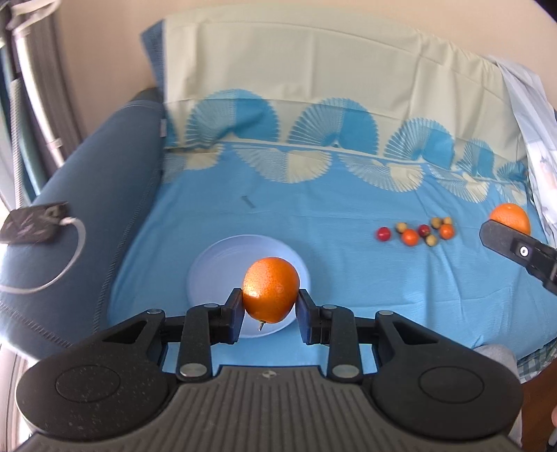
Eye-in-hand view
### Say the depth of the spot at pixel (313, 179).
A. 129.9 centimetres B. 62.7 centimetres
B. 62.7 centimetres

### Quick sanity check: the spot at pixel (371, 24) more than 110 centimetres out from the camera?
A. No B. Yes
A. No

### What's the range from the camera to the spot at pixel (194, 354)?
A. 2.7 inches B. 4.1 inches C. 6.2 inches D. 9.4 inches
A. 2.7 inches

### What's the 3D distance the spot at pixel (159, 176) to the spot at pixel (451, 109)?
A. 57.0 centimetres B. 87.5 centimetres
B. 87.5 centimetres

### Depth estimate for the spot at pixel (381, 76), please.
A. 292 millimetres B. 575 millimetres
B. 575 millimetres

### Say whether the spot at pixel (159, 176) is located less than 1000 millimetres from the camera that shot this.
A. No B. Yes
B. Yes

